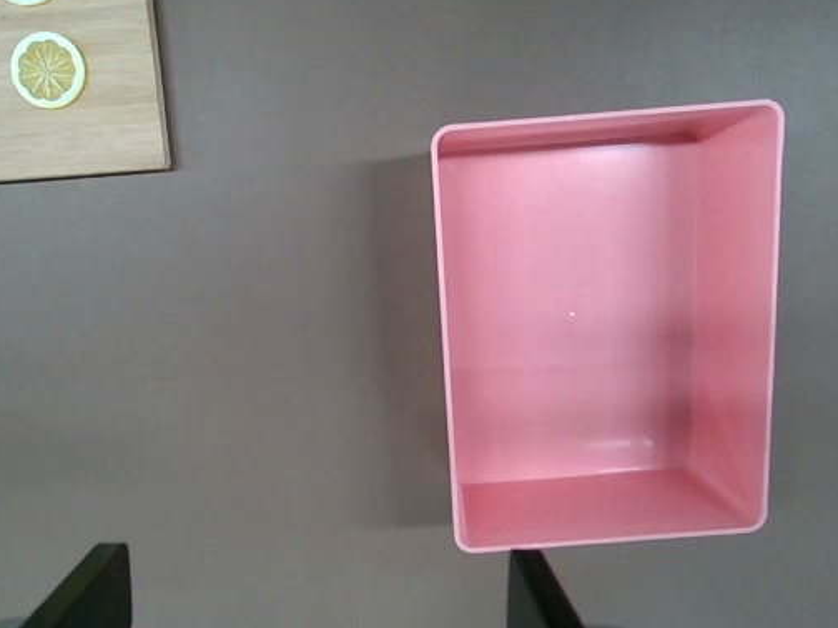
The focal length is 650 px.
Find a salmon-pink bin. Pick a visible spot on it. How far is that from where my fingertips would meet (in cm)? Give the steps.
Where the fingertips would meet: pixel (325, 560), depth ≈ 16.4 cm
Salmon-pink bin: pixel (609, 240), depth ≈ 54.6 cm
Forward = object depth - fingertip depth = 54.6 - 16.4 = 38.2 cm
Right of the fingertips ≈ 21.6 cm
Down from the fingertips ≈ -13.3 cm
Straight-line distance = √(forward² + right² + down²) = √(38.2² + 21.6² + (-13.3)²) = 45.9 cm
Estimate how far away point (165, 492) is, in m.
0.598
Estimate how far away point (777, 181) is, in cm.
44.3
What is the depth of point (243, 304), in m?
0.562
